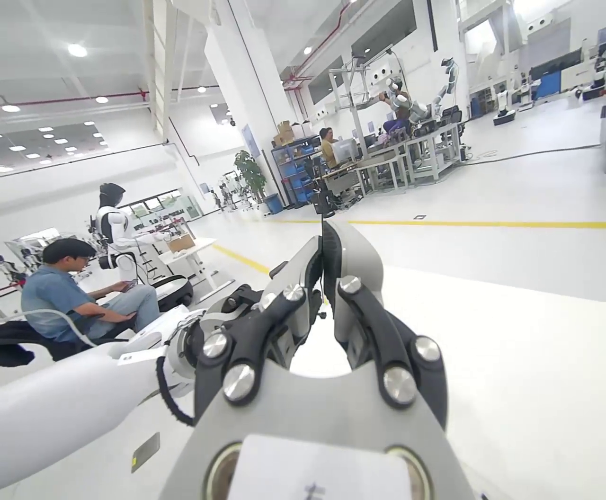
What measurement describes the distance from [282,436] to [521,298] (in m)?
0.596

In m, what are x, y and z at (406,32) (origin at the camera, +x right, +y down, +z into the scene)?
(2.109, -4.979, 5.222)

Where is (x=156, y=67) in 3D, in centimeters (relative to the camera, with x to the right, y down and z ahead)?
(-414.7, -420.2, 531.9)

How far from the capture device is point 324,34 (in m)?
5.957

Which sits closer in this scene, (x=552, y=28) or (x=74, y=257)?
(x=74, y=257)

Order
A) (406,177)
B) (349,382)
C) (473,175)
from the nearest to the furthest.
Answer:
1. (349,382)
2. (473,175)
3. (406,177)

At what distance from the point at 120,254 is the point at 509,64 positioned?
8.003 metres

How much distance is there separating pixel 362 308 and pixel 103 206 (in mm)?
3088

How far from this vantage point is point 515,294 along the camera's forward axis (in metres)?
0.461

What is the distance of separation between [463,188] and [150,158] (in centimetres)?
791.0

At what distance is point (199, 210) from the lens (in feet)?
22.590

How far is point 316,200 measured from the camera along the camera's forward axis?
175.33 inches

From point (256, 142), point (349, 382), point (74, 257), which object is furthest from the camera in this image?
point (256, 142)

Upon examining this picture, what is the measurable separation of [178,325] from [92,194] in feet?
25.506

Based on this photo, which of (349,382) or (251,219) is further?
(251,219)

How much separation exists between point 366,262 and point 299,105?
26.964 ft

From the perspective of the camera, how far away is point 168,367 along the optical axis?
225 mm

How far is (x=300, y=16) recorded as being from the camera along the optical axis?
5150 mm

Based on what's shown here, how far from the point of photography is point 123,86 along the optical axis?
18.501 ft

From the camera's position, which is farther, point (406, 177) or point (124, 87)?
point (124, 87)

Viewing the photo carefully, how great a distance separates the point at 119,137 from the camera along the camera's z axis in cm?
589.9

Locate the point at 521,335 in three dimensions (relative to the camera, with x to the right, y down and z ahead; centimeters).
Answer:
(36.2, 18.4, 38.1)

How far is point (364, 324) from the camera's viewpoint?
2.95 inches
